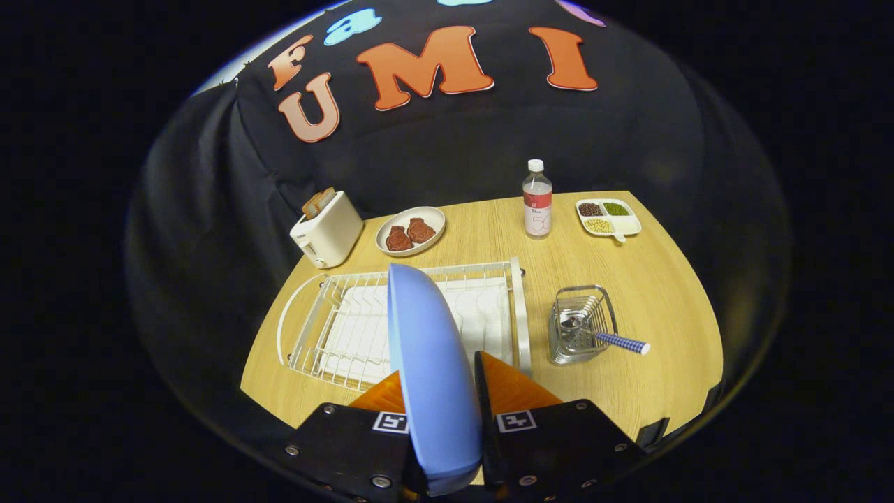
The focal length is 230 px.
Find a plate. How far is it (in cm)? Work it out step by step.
Pixel: (429, 214)
Edges: (378, 248), (444, 215)
Apparent size = √((444 − 378)² + (248 − 215)²) = 74 px
Physical size ≈ 20.1 cm
Depth = focal length × physical size / apparent size = 230 × 20.1 / 74 = 62.5 cm
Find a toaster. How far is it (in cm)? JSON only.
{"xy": [324, 235], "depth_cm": 49.5}
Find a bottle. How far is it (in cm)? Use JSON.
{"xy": [535, 186], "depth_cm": 38.8}
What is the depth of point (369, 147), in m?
0.615
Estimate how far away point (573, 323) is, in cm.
30.1
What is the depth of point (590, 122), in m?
0.438
